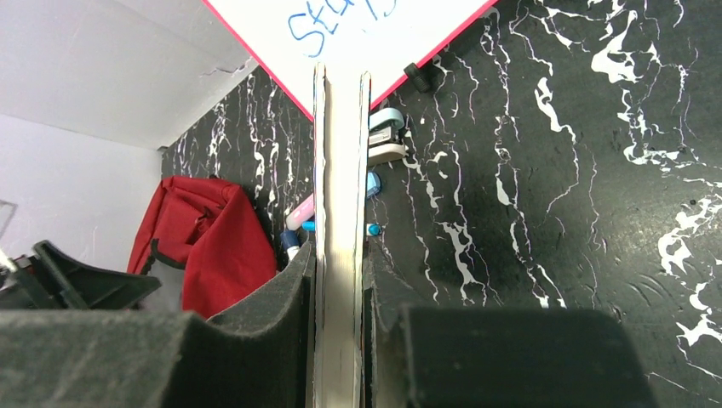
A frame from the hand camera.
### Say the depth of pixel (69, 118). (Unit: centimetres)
76.6 centimetres

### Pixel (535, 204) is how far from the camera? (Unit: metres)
0.308 metres

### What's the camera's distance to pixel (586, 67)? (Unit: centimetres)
29.9 centimetres

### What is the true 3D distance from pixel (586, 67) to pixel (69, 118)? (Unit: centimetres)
92.7 centimetres

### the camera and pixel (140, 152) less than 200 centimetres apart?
yes

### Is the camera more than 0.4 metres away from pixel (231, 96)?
yes

